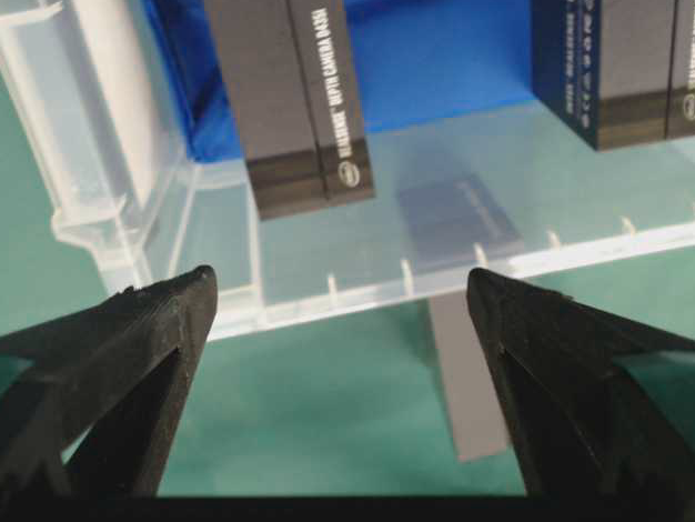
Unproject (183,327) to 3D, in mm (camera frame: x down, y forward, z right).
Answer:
(13, 143, -33)

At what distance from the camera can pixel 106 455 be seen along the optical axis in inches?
5.06

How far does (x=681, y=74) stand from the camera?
299 millimetres

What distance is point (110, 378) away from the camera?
0.360 ft

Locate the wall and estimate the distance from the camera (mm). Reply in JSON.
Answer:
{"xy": [470, 382], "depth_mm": 404}

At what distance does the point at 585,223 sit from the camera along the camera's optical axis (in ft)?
0.97

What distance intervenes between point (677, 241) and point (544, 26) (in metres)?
0.13

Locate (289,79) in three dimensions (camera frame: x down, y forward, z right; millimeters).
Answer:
(-73, 283, -23)

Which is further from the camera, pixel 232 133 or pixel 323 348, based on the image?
pixel 323 348

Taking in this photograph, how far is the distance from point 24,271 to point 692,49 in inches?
14.91

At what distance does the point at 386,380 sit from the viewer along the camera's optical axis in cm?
50.4

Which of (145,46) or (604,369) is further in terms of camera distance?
(145,46)

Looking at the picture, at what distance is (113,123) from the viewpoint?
0.861 ft

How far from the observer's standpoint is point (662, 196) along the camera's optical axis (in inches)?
12.02

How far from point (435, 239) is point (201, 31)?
162 millimetres

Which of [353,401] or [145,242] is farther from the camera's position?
[353,401]

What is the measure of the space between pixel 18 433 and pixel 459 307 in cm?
30.4

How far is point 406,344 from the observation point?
491 mm
